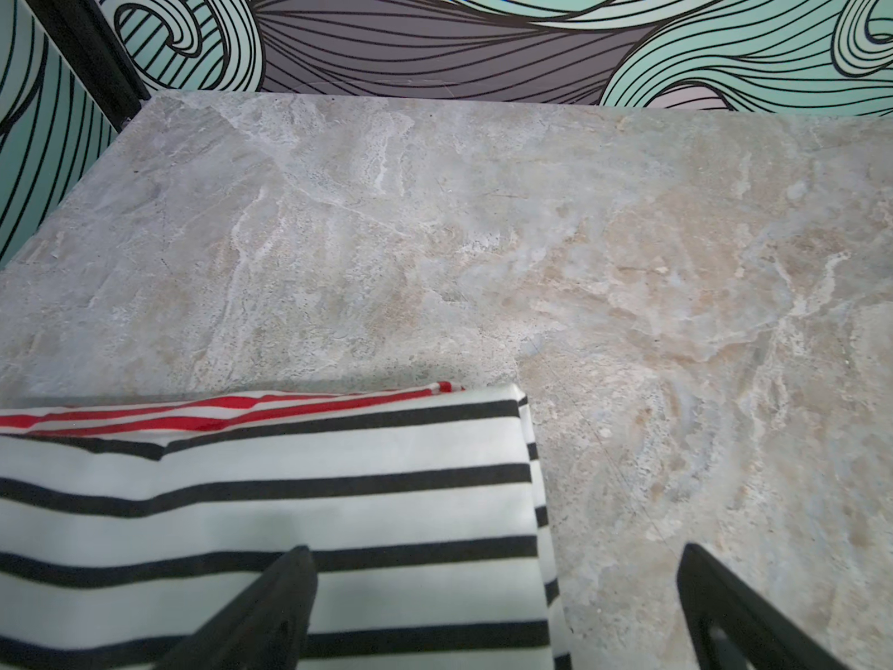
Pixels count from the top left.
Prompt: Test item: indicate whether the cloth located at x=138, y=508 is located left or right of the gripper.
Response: Left.

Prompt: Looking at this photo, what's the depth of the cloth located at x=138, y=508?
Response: Roughly 0.125 meters.

